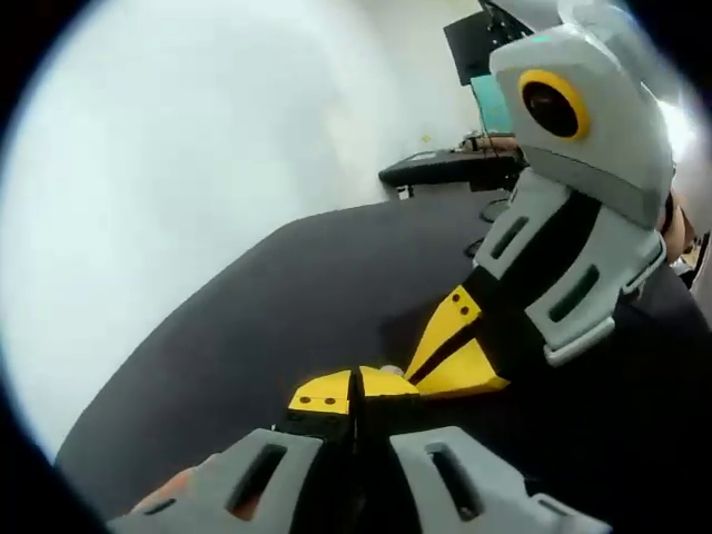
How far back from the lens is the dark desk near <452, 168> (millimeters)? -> approximately 1076 mm
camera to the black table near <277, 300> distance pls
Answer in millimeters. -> approximately 249 mm
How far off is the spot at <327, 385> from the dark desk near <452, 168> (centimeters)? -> approximately 123.4 cm
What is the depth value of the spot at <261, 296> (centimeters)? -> approximately 26.8 cm
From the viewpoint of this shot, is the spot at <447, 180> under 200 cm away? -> yes
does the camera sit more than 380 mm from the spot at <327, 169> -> yes
